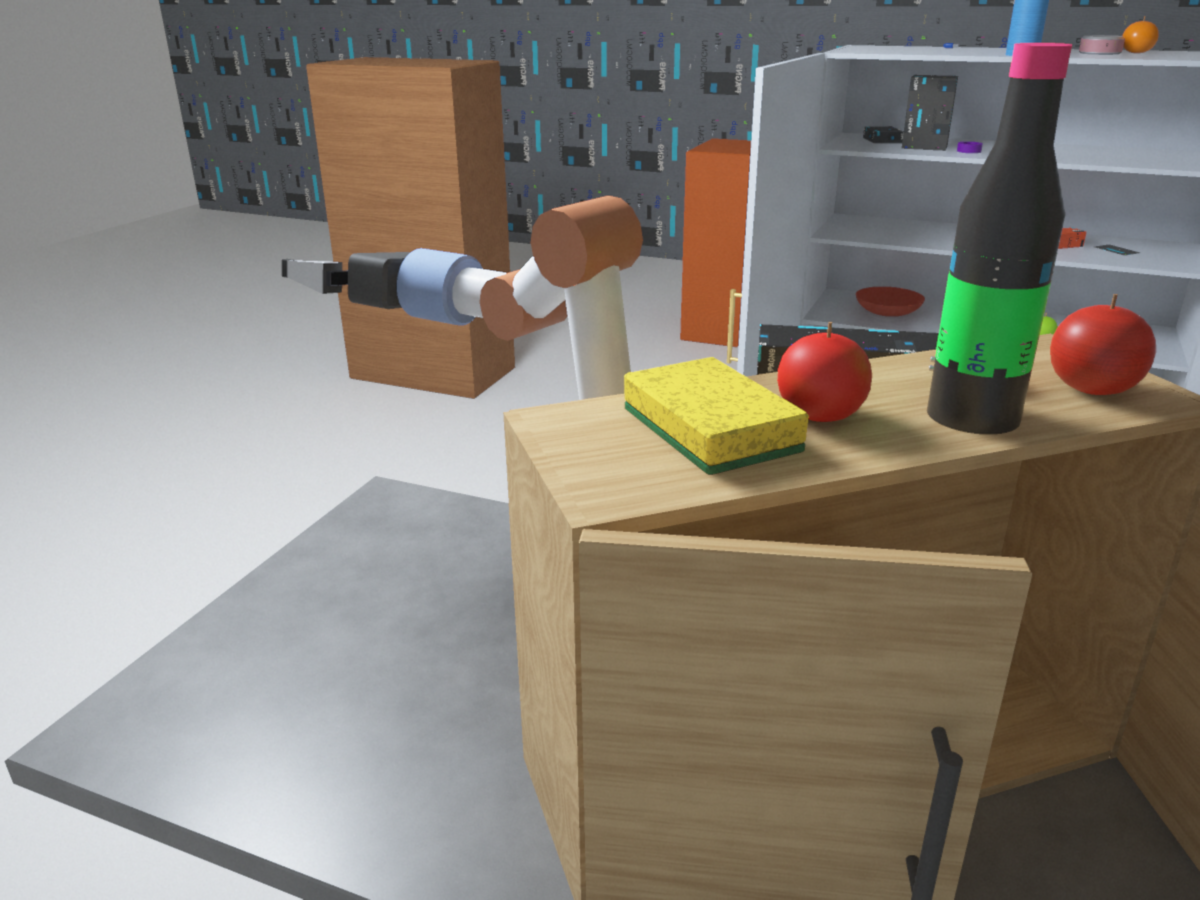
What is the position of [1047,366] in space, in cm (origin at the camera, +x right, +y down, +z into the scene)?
(34.1, -6.4, 71.1)

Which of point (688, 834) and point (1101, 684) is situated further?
point (1101, 684)

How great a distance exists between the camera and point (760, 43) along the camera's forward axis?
396.3 centimetres

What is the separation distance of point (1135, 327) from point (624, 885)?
503 millimetres

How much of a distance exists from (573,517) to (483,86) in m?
2.525

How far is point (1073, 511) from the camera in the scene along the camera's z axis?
77.5 centimetres

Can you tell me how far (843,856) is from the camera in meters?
0.570

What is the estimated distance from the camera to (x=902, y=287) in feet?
8.369

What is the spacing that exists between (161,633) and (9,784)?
1.373 ft

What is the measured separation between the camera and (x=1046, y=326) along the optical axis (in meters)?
2.203

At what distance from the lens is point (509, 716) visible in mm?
829

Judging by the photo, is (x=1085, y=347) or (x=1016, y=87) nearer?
(x=1016, y=87)

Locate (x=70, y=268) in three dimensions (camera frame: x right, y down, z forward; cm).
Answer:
(-253.5, -86.9, 446.6)

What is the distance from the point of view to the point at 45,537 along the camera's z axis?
90.26 inches

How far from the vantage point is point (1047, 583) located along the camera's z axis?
0.816 meters

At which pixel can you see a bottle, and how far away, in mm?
(1004, 257), 555 mm

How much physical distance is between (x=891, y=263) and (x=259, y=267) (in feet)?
10.206

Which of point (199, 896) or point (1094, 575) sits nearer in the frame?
point (1094, 575)
